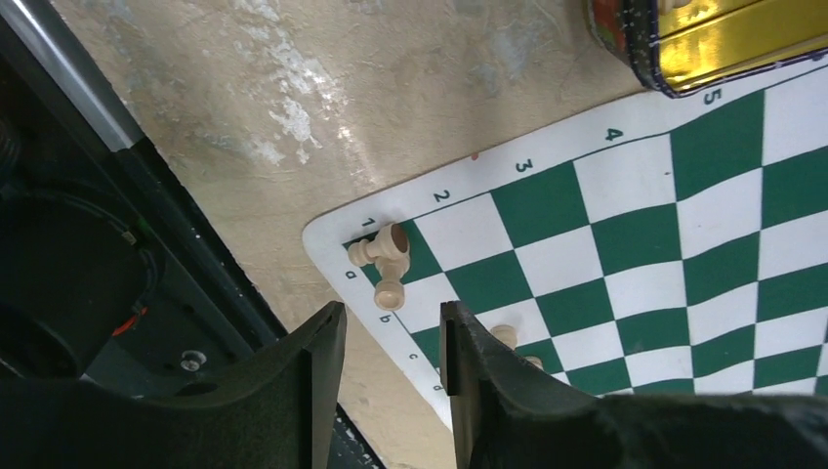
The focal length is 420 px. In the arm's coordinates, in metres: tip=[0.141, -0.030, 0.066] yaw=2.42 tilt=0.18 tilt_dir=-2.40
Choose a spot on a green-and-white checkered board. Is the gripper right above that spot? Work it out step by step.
Green-and-white checkered board: pixel (625, 234)
Going straight down, the gripper lands at: (400, 226)
Gap right in the image ≈ 0.107 m
Gap up in the image ≈ -0.008 m
Image right, in the arm's axes = (cos(yaw), sin(yaw)) = (cos(2.42), sin(2.42)) = (-0.751, 0.661)
Image up, in the arm's axes = (-sin(yaw), cos(yaw)) = (-0.661, -0.751)
Move = gap right × image right + gap up × image up = 0.107 × (-0.751, 0.661) + (-0.008) × (-0.661, -0.751) = (-0.075, 0.077) m
Goal = tip + move = (0.141, -0.030) + (-0.075, 0.077) = (0.066, 0.047) m
Distance to move = √((-0.075)² + 0.077²) = 0.107 m
Lined up (within 0.02 m)? 0.107 ≥ 0.02, so no
